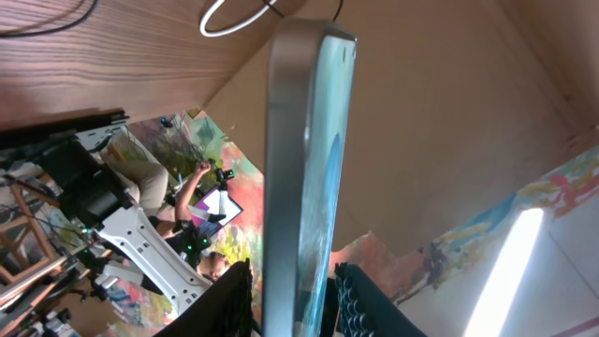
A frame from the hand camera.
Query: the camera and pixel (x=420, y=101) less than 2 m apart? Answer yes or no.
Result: yes
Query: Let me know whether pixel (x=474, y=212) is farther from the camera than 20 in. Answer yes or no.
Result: yes
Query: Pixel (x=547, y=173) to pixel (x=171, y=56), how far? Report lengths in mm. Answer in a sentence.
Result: A straight line from pixel (x=547, y=173) to pixel (x=171, y=56) would be 984 mm long.
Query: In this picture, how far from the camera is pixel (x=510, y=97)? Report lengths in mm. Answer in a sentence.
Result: Seen from the camera, pixel (x=510, y=97) lies at a depth of 790 mm.
